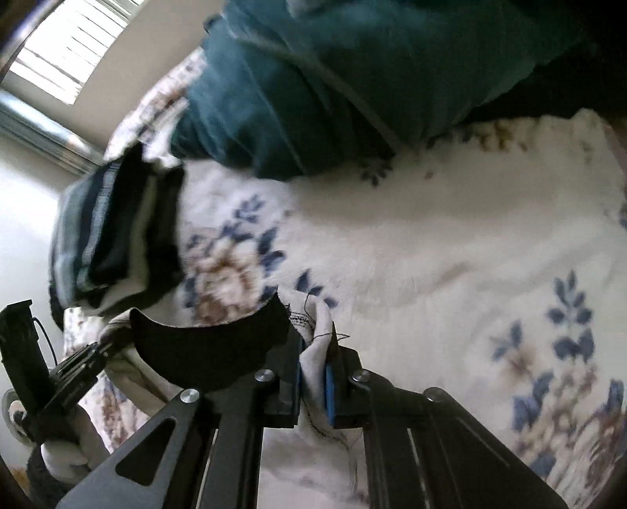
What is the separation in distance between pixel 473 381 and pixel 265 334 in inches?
6.15

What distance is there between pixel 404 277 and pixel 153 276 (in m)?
0.28

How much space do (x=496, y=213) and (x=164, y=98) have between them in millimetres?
877

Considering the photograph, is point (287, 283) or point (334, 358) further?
point (287, 283)

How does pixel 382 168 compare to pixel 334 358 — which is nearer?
pixel 334 358

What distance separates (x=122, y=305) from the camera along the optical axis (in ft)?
0.85

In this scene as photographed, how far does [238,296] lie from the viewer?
9.10 inches

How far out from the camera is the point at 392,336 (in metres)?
0.17

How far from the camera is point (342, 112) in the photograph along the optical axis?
0.526 feet

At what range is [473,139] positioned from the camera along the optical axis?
17.9 centimetres

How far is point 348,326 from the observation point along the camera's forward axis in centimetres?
18.4

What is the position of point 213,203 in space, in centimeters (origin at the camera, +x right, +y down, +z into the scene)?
(-12.5, -7.4, 28.0)

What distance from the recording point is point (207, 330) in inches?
5.78

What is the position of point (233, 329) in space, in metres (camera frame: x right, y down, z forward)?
(-0.051, 0.043, 0.145)

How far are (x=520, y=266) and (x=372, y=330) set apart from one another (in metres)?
0.14

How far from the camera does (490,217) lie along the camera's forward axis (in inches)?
6.29

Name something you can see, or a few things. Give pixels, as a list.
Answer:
- collar [211,352]
- window [70,50]
- shirt [313,450]

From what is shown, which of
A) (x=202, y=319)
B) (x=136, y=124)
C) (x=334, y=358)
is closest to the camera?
(x=334, y=358)
